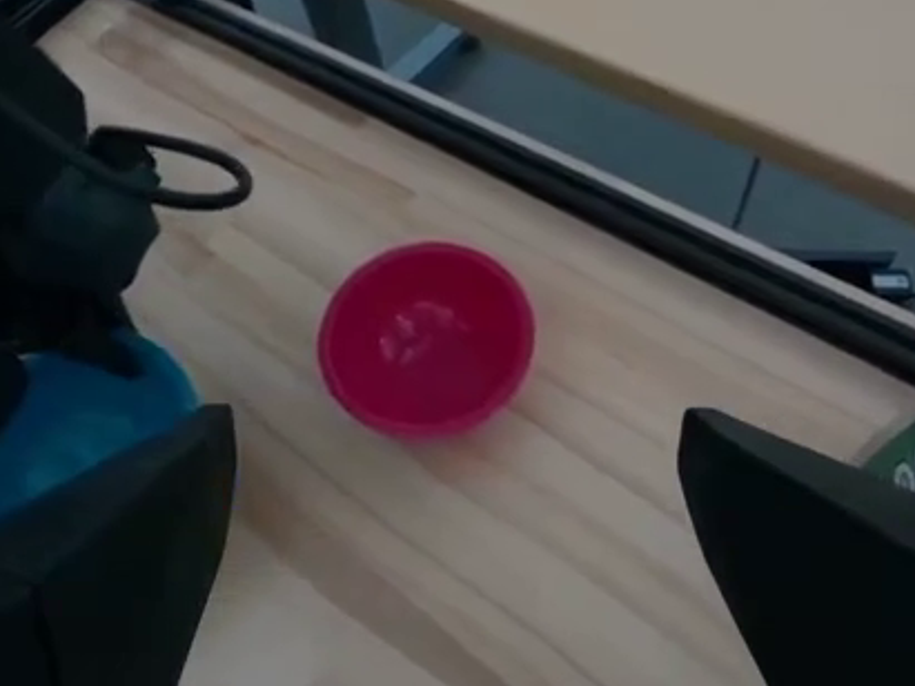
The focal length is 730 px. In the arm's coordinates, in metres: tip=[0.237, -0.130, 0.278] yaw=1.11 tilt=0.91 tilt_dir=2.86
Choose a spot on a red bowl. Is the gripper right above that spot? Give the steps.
Red bowl: at (430, 326)
Where the gripper would land: (543, 640)
Gap right in the picture ≈ -0.046 m
Gap up in the picture ≈ 0.168 m
Picture right, in the arm's axes = (cos(yaw), sin(yaw)) = (cos(1.11), sin(1.11)) = (0.445, 0.896)
Picture up, in the arm's axes = (-sin(yaw), cos(yaw)) = (-0.896, 0.445)
Move = gap right × picture right + gap up × picture up = -0.046 × (0.445, 0.896) + 0.168 × (-0.896, 0.445) = (-0.171, 0.034) m
Goal = tip + move = (0.237, -0.130) + (-0.171, 0.034) = (0.066, -0.096) m
Distance to move = √((-0.171)² + 0.034²) = 0.174 m
Lined up (within 0.02 m)? 0.174 ≥ 0.02, so no
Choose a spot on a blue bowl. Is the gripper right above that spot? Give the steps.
Blue bowl: at (94, 413)
Where the gripper would land: (543, 640)
Gap right in the picture ≈ -0.233 m
Gap up in the picture ≈ 0.116 m
Picture right, in the arm's axes = (cos(yaw), sin(yaw)) = (cos(1.11), sin(1.11)) = (0.445, 0.896)
Picture up, in the arm's axes = (-sin(yaw), cos(yaw)) = (-0.896, 0.445)
Move = gap right × picture right + gap up × picture up = -0.233 × (0.445, 0.896) + 0.116 × (-0.896, 0.445) = (-0.208, -0.157) m
Goal = tip + move = (0.237, -0.130) + (-0.208, -0.157) = (0.029, -0.287) m
Distance to move = √((-0.208)² + (-0.157)²) = 0.261 m
Lined up (within 0.02 m)? 0.261 ≥ 0.02, so no
